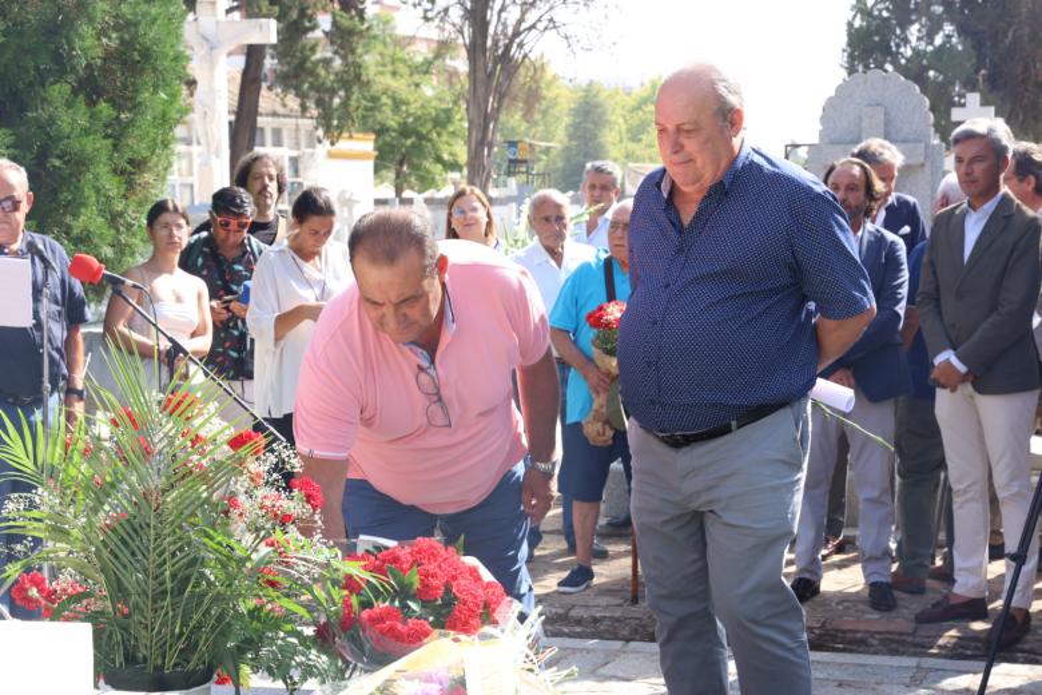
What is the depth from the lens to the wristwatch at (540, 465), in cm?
449.2
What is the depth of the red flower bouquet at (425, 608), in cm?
277.7
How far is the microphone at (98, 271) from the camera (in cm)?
464.8
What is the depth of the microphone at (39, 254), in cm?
626.6
